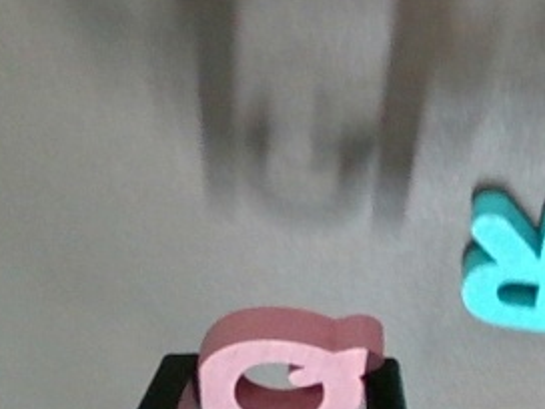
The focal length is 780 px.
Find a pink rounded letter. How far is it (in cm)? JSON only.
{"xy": [325, 351], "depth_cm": 14.2}
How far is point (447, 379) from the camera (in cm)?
21.5
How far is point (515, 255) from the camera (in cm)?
17.7
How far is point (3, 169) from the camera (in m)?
0.198
